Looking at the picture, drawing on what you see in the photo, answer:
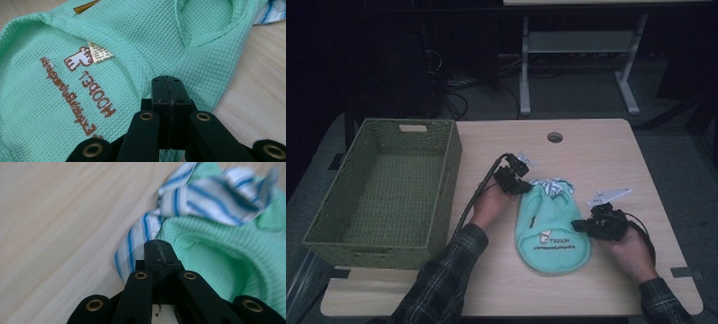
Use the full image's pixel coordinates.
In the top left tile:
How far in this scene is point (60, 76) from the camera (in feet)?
0.397

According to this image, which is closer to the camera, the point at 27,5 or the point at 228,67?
the point at 228,67

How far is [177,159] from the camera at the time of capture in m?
0.083

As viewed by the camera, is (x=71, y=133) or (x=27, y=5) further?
(x=27, y=5)

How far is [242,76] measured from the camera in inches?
4.54

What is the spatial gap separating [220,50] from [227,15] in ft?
0.138

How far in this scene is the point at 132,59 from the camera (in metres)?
0.111

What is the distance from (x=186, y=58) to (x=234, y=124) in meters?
0.052

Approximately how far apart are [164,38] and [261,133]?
0.286 feet

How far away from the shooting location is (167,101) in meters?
0.075

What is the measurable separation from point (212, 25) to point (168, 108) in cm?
8.4

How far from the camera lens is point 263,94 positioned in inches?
4.27

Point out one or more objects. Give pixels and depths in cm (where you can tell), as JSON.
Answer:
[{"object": "brown lettering", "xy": [71, 101], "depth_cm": 10.8}, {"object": "folded green band", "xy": [200, 68]}]

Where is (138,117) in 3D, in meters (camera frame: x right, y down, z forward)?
(-0.002, 0.015, 0.070)

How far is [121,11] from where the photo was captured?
12.7cm

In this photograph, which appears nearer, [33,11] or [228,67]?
[228,67]

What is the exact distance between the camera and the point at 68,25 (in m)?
0.145

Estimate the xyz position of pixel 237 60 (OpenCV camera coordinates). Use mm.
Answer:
(60, -13, 102)
